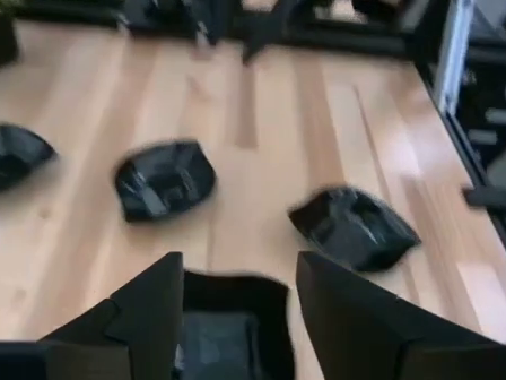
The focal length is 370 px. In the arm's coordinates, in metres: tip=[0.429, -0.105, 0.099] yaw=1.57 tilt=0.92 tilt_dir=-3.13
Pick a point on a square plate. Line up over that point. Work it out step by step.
Square plate: at (224, 340)
Going straight down, the gripper lands at: (229, 369)
Offset right in the image: about -0.003 m
Offset up in the image: about 0.020 m
Image right, in the arm's axes = (cos(yaw), sin(yaw)) = (cos(1.57), sin(1.57)) = (0.001, 1.000)
Image up, in the arm's axes = (-sin(yaw), cos(yaw)) = (-1.000, 0.001)
Move = offset right * image right + offset up * image up = -0.003 * (0.001, 1.000) + 0.020 * (-1.000, 0.001) = (-0.020, -0.003) m
New position = tip + move = (0.429, -0.105) + (-0.020, -0.003) = (0.409, -0.108) m
Distance to move = sqrt((-0.020)^2 + (-0.003)^2) = 0.02022 m
Lined up before moving (within 0.02 m)? 0.02022 >= 0.02, so no
